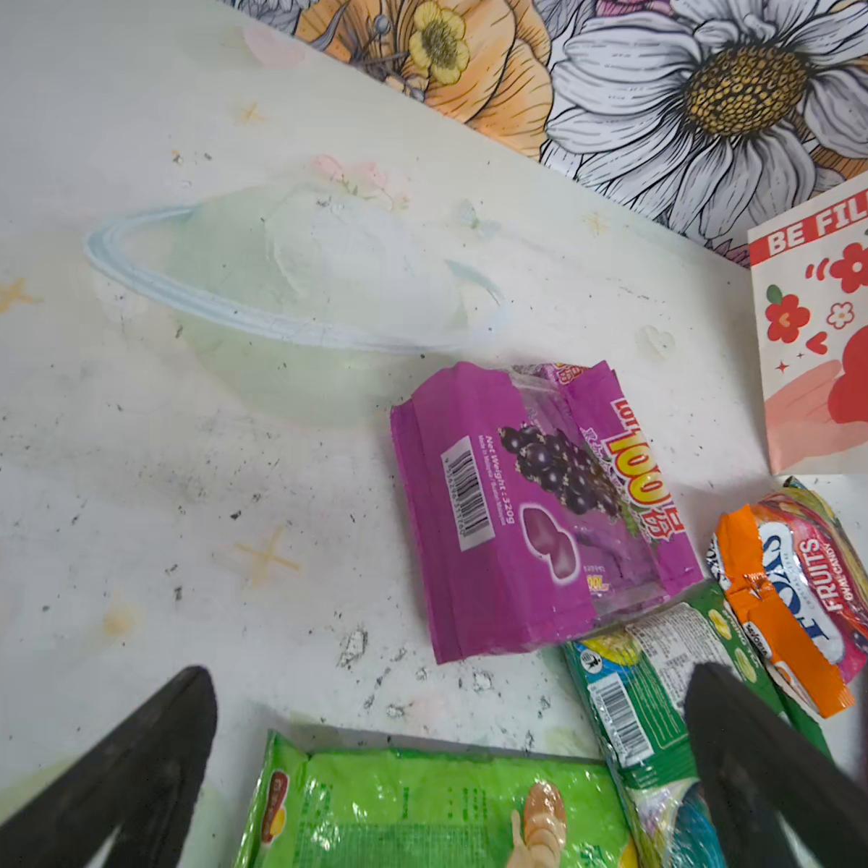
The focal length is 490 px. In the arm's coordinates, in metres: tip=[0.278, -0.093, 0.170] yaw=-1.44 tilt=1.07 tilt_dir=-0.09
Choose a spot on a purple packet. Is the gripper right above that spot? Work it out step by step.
Purple packet: pixel (552, 540)
Where the gripper would land: (319, 729)
Offset right in the picture: about 0.088 m
Offset up in the picture: about 0.070 m
Picture right, in the arm's axes = (cos(yaw), sin(yaw)) = (cos(-1.44), sin(-1.44)) = (0.130, -0.991)
Picture up, in the arm's axes = (-sin(yaw), cos(yaw)) = (0.991, 0.130)
Move = offset right * picture right + offset up * picture up = 0.088 * (0.130, -0.991) + 0.070 * (0.991, 0.130) = (0.081, -0.078) m
Goal = tip + move = (0.278, -0.093) + (0.081, -0.078) = (0.359, -0.171) m
Distance to move = sqrt(0.081^2 + (-0.078)^2) = 0.112 m
Lined up (within 0.02 m)? 0.112 >= 0.02, so no
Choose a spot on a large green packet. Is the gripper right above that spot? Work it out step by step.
Large green packet: pixel (344, 809)
Where the gripper would land: (319, 729)
Offset right in the picture: about 0.012 m
Offset up in the picture: about -0.027 m
Picture right, in the arm's axes = (cos(yaw), sin(yaw)) = (cos(-1.44), sin(-1.44)) = (0.130, -0.991)
Picture up, in the arm's axes = (-sin(yaw), cos(yaw)) = (0.991, 0.130)
Move = offset right * picture right + offset up * picture up = 0.012 * (0.130, -0.991) + (-0.027) * (0.991, 0.130) = (-0.025, -0.015) m
Goal = tip + move = (0.278, -0.093) + (-0.025, -0.015) = (0.253, -0.108) m
Distance to move = sqrt((-0.025)^2 + (-0.015)^2) = 0.029 m
Lined up (within 0.02 m)? 0.029 >= 0.02, so no
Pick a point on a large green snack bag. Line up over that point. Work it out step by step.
Large green snack bag: pixel (634, 667)
Where the gripper would land: (319, 729)
Offset right in the picture: about 0.161 m
Offset up in the picture: about 0.025 m
Picture right, in the arm's axes = (cos(yaw), sin(yaw)) = (cos(-1.44), sin(-1.44)) = (0.130, -0.991)
Picture up, in the arm's axes = (-sin(yaw), cos(yaw)) = (0.991, 0.130)
Move = offset right * picture right + offset up * picture up = 0.161 * (0.130, -0.991) + 0.025 * (0.991, 0.130) = (0.046, -0.156) m
Goal = tip + move = (0.278, -0.093) + (0.046, -0.156) = (0.324, -0.249) m
Distance to move = sqrt(0.046^2 + (-0.156)^2) = 0.163 m
Already lined up (within 0.02 m)? 0.163 >= 0.02, so no
